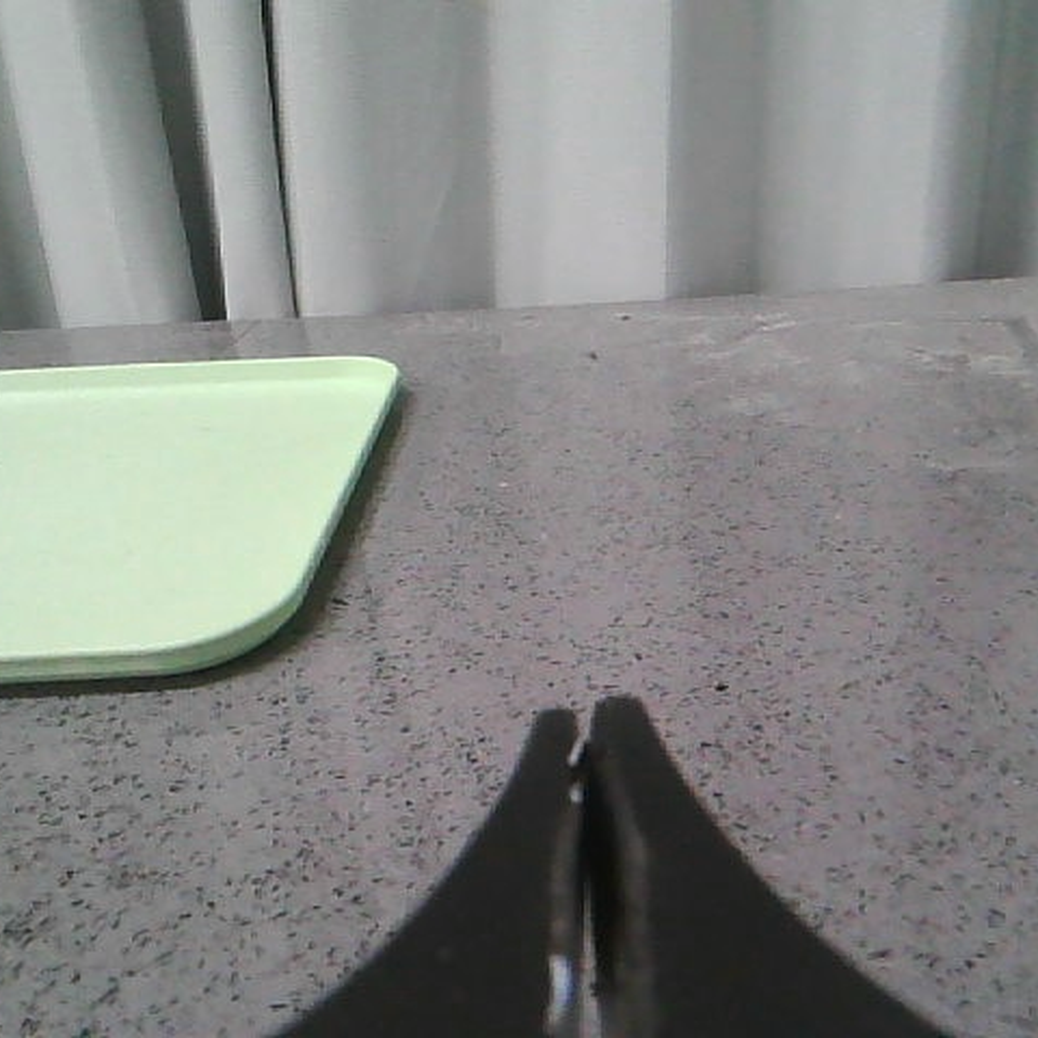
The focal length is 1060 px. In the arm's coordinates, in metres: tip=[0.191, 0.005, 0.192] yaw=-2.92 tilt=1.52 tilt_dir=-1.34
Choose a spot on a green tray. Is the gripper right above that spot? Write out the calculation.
Green tray: pixel (94, 520)
Where the gripper would land: below the image
Error right in the image ≈ -0.193 m
Error up in the image ≈ 0.259 m
Image right, in the arm's axes = (cos(yaw), sin(yaw)) = (cos(-2.92), sin(-2.92)) = (-0.976, -0.220)
Image up, in the arm's axes = (-sin(yaw), cos(yaw)) = (0.220, -0.976)
Move = error right × image right + error up × image up = -0.193 × (-0.976, -0.220) + 0.259 × (0.220, -0.976) = (0.245, -0.210) m
Target = tip + move = (0.191, 0.005) + (0.245, -0.210) = (0.436, -0.205) m
Length of the move = √(0.245² + (-0.210)²) = 0.323 m
Lined up (within 0.02 m)? 0.323 ≥ 0.02, so no
